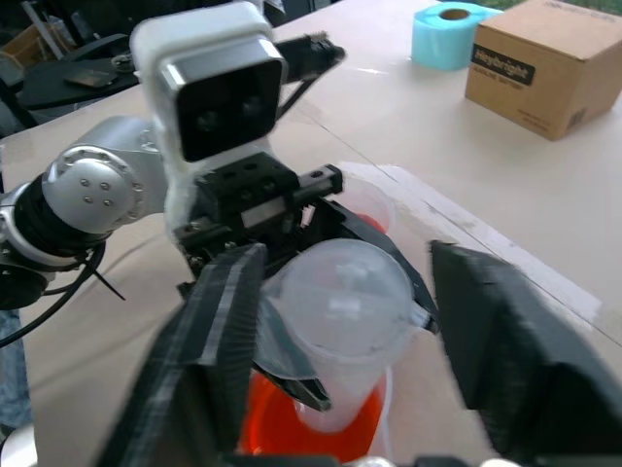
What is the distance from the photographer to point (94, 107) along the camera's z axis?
60.5cm

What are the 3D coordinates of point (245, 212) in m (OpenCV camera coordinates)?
(-0.025, -0.009, 0.160)

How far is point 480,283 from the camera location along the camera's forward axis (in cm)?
7.6

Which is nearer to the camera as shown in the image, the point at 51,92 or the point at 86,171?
the point at 86,171

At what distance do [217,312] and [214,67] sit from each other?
88 millimetres

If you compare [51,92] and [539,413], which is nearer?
[539,413]

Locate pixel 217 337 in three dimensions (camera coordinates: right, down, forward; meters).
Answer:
(-0.015, 0.018, 0.068)

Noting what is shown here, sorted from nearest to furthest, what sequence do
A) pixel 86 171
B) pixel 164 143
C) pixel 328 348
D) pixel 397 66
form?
pixel 328 348, pixel 164 143, pixel 86 171, pixel 397 66

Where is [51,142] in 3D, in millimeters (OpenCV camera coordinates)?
(-370, -133, 555)

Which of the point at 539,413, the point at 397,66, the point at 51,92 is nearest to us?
the point at 539,413

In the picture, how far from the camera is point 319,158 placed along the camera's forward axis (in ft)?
1.416

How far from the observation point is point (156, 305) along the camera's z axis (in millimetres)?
335

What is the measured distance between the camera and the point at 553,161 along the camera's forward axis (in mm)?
371

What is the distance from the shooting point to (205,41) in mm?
125

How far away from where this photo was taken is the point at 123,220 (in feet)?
0.809

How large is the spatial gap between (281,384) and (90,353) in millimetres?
246

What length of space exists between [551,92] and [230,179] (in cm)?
35.8

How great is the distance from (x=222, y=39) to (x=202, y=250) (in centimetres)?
7.9

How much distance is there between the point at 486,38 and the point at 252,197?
14.99 inches

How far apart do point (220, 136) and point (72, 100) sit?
2.906 feet

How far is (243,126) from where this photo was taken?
0.151 meters

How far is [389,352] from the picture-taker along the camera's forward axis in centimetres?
11.7

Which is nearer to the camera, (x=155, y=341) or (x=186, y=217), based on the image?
(x=155, y=341)
